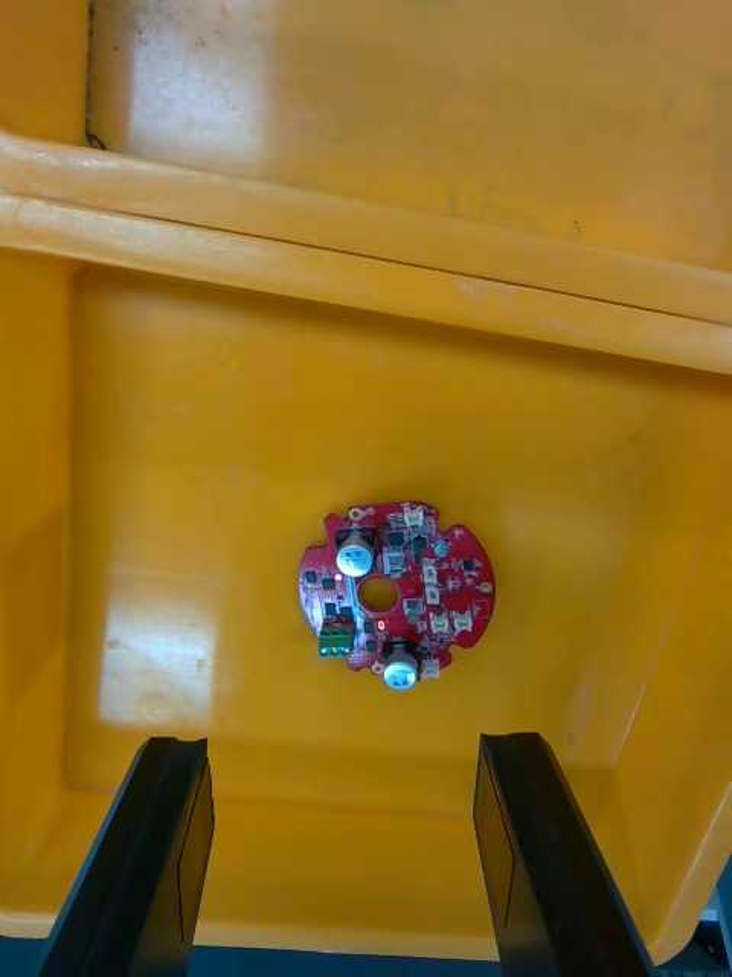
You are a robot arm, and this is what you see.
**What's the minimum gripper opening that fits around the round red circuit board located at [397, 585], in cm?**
9.3 cm

